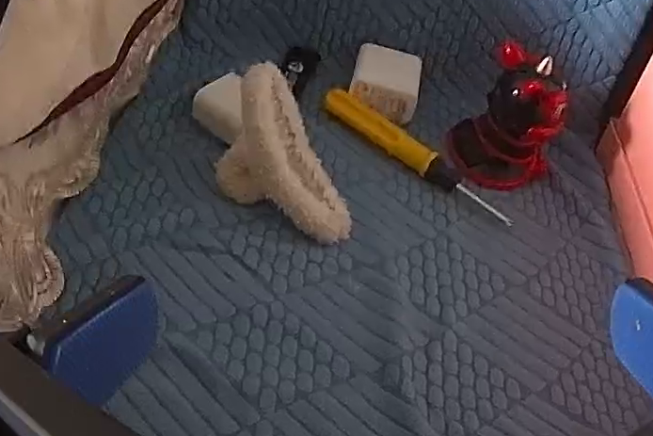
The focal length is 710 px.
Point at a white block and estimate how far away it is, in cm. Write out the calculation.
Pixel: (219, 104)
Edge pixels: (216, 78), (216, 138)
Apparent size = 138 - 78 = 60 px
Physical size ~ 4.1 cm
Depth = focal length * physical size / apparent size = 710 * 4.1 / 60 = 48.5 cm
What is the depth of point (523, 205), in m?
0.49
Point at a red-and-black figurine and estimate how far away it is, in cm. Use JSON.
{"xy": [516, 118], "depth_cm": 47.7}
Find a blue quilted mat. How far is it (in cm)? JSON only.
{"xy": [389, 282], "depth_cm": 40.2}
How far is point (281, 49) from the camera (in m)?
0.55
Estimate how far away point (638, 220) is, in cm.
47.1
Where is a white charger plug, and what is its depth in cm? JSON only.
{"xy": [389, 82], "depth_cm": 51.9}
